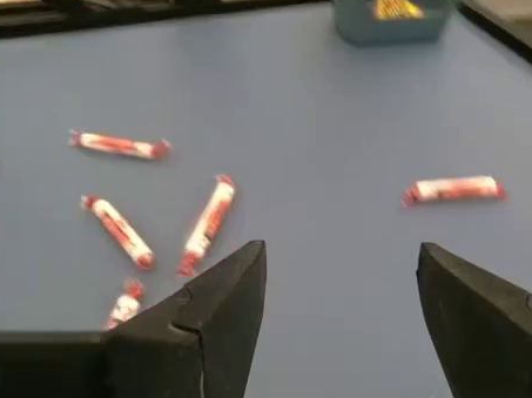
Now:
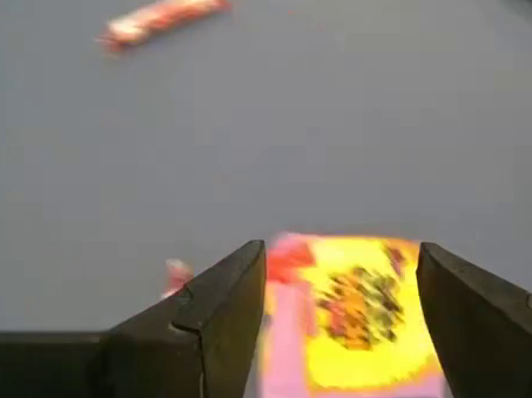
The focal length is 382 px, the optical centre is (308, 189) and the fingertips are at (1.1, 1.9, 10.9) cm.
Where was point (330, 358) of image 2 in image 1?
out of view
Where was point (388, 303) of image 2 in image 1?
out of view
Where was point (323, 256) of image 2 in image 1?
out of view
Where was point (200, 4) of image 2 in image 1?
[484, 188]
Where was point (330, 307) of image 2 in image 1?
out of view
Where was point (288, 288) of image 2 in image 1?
out of view
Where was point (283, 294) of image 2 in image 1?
out of view
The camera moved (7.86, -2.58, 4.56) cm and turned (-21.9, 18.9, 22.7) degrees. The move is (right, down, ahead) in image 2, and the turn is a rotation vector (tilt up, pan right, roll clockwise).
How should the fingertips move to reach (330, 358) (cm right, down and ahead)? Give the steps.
Same point in image 1: out of view, so can't triangulate
Estimated depth ≈ 17.1 cm
Right of the camera = (x - centre x) × depth / focal length = (330 - 308) × 17.1 / 382 = 1.0 cm
Down from the camera = (y - centre y) × depth / focal length = (358 - 189) × 17.1 / 382 = 7.6 cm
Offset = (right, down, depth) - fingertips = (1.0, 7.6, 17.1) - (1.1, 1.9, 10.9) = (-0.1, 5.7, 6.2) cm
If I closed now, would that point be between the fingertips? no
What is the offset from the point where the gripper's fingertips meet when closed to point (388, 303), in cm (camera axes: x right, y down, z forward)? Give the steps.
Same point in image 1: out of view, so can't triangulate
Estimated depth ≈ 17.9 cm
Right of the camera = (x - centre x) × depth / focal length = (388 - 308) × 17.9 / 382 = 3.7 cm
Down from the camera = (y - centre y) × depth / focal length = (303 - 189) × 17.9 / 382 = 5.3 cm
Offset = (right, down, depth) - fingertips = (3.7, 5.3, 17.9) - (1.1, 1.9, 10.9) = (2.6, 3.4, 7.0) cm
If I closed now, would that point be between the fingertips? no
